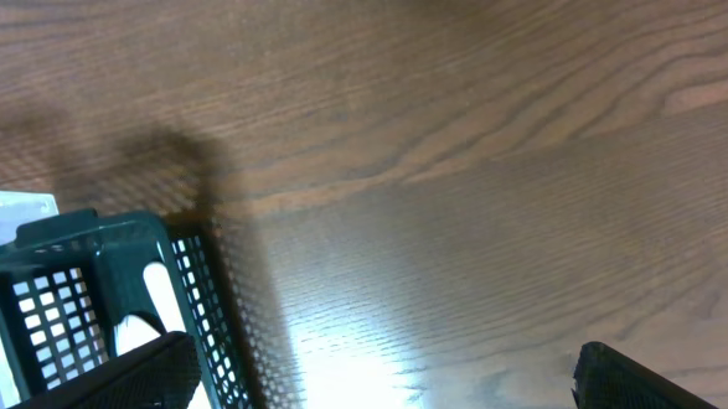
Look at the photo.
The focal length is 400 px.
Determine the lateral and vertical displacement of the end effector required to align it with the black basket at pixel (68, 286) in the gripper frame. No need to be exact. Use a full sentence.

To line the gripper up with the black basket at pixel (68, 286) in its own frame, it should move 25 centimeters to the left and 11 centimeters down.

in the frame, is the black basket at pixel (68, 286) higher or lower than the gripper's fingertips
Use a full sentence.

The black basket at pixel (68, 286) is higher in the frame.

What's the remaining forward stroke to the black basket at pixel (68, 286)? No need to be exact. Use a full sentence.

Along the tool axis, the black basket at pixel (68, 286) sits beyond the tool tip by 19 centimeters.

